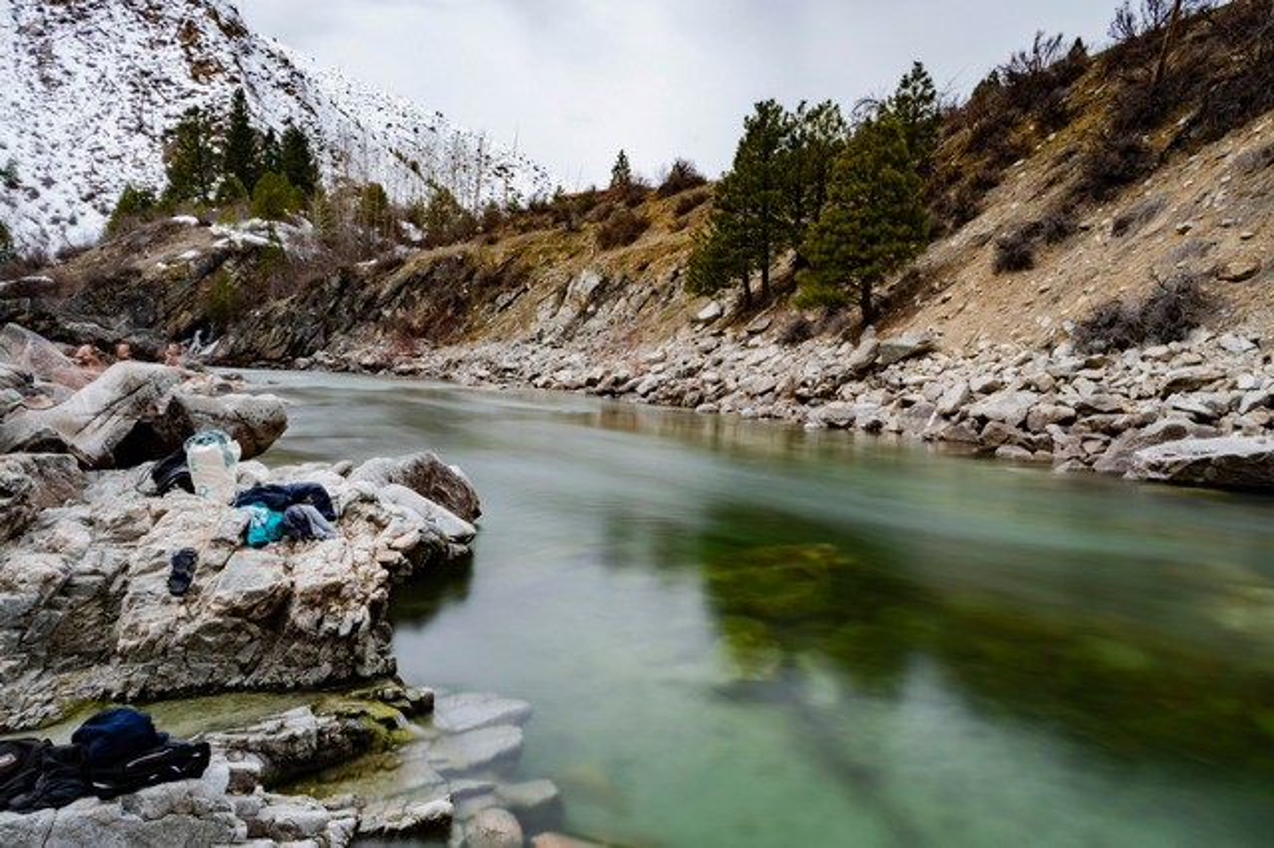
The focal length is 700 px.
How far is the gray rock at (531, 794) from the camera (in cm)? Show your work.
Opposite edges: (498, 799), (559, 791)
Physical span parallel to the image plane: about 33.5 cm
Span in the image = sqrt((559 - 498)^2 + (799 - 791)^2) = 62 px
Distance = focal length * physical span / span in the image = 700 * 33.5 / 62 = 378.2 cm
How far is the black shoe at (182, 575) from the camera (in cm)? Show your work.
Opposite edges: (187, 547), (176, 597)
Physical span parallel to the image plane: about 36.0 cm
Span in the image = sqrt((187 - 176)^2 + (597 - 547)^2) = 51 px
Distance = focal length * physical span / span in the image = 700 * 36.0 / 51 = 494.1 cm
